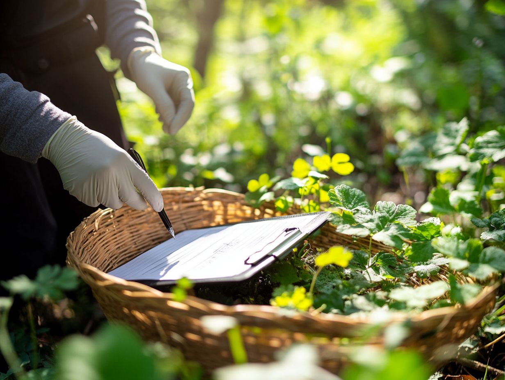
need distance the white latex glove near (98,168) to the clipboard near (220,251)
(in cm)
18.4 centimeters
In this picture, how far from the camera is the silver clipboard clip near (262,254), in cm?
60.9 centimeters
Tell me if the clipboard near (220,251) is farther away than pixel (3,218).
Nope
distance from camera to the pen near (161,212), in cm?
74.9 centimeters
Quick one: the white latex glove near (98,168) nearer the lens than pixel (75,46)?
Yep
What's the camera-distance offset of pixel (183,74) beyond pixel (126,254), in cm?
18.9 centimeters
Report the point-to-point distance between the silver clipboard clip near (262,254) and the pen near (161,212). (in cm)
20.0 centimeters
